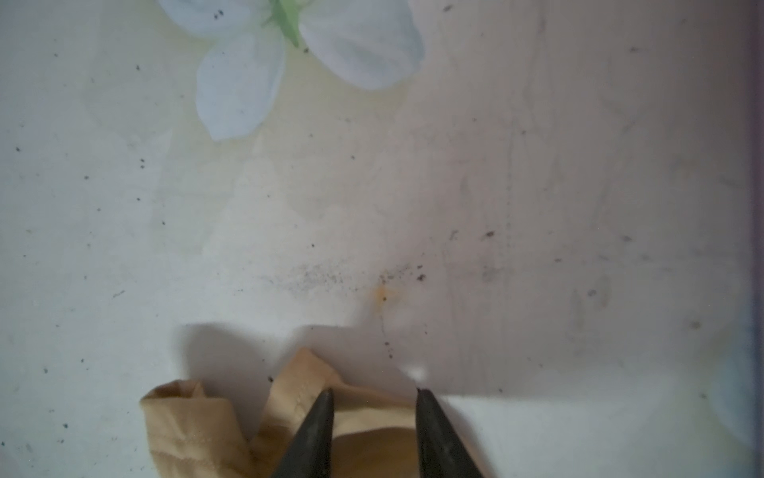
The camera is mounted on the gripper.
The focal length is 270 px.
How far is the tan cloth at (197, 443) from the fingertips, broken down into sideways, up-down and forward-back, in cm? -> left: 6.8 centimeters, then down: 2.2 centimeters, then forward: 0.1 centimeters
